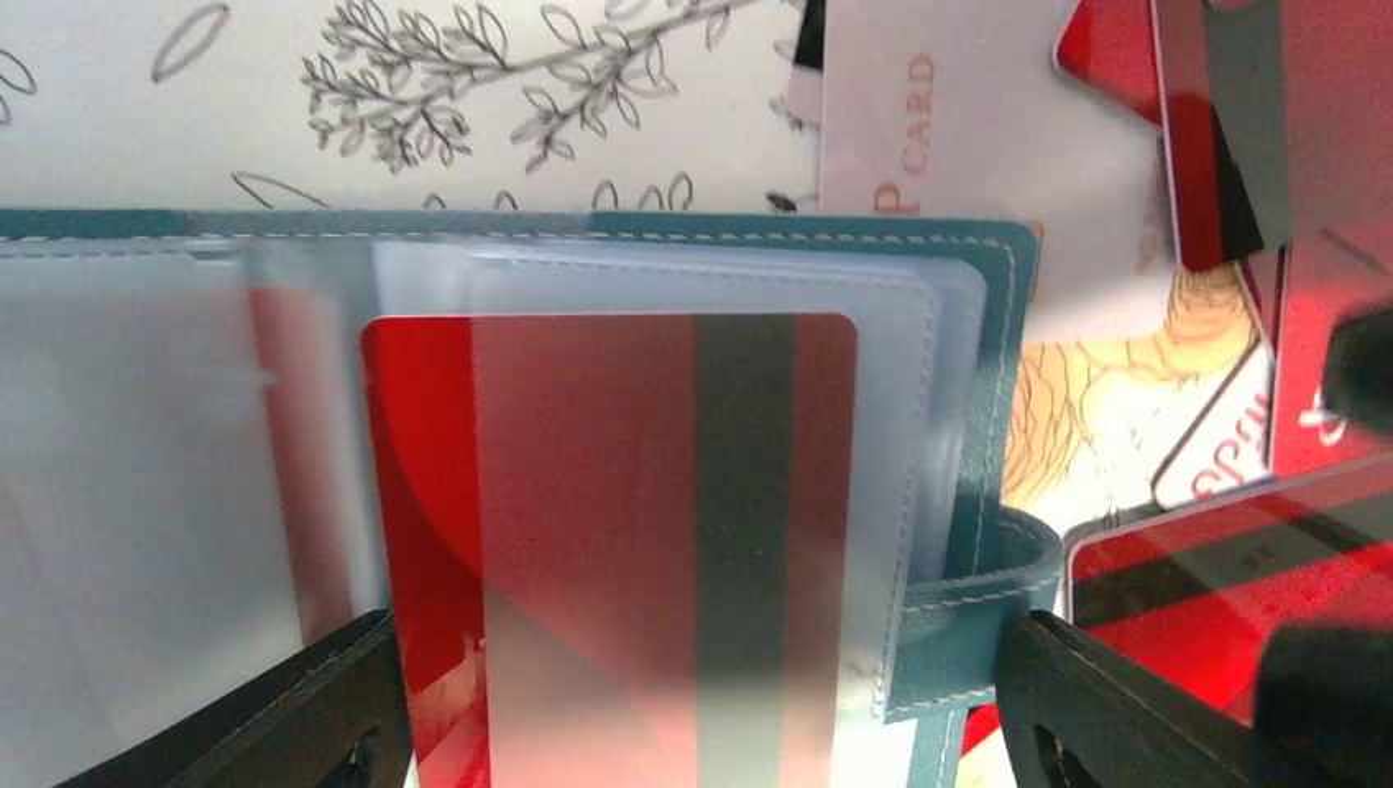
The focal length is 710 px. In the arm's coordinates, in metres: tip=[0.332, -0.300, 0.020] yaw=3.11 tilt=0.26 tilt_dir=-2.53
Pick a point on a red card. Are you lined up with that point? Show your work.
Red card: at (1104, 53)
Spot straight below the gripper: (713, 648)
Offset right in the image ≈ 0.054 m
Offset up in the image ≈ 0.075 m
Image right, in the arm's axes = (cos(yaw), sin(yaw)) = (cos(3.11), sin(3.11)) = (-1.000, 0.032)
Image up, in the arm's axes = (-sin(yaw), cos(yaw)) = (-0.032, -1.000)
Move = offset right × image right + offset up × image up = 0.054 × (-1.000, 0.032) + 0.075 × (-0.032, -1.000) = (-0.056, -0.073) m
Goal = tip + move = (0.332, -0.300) + (-0.056, -0.073) = (0.276, -0.373) m
Length of the move = √((-0.056)² + (-0.073)²) = 0.092 m
Lined up (within 0.02 m)? 0.092 ≥ 0.02, so no
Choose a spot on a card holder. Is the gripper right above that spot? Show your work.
Card holder: at (303, 253)
Spot straight below the gripper: (713, 648)
Offset right in the image ≈ -0.044 m
Offset up in the image ≈ 0.054 m
Image right, in the arm's axes = (cos(yaw), sin(yaw)) = (cos(3.11), sin(3.11)) = (-1.000, 0.032)
Image up, in the arm's axes = (-sin(yaw), cos(yaw)) = (-0.032, -1.000)
Move = offset right × image right + offset up × image up = -0.044 × (-1.000, 0.032) + 0.054 × (-0.032, -1.000) = (0.042, -0.055) m
Goal = tip + move = (0.332, -0.300) + (0.042, -0.055) = (0.374, -0.355) m
Length of the move = √(0.042² + (-0.055)²) = 0.069 m
Lined up (within 0.02 m)? 0.069 ≥ 0.02, so no
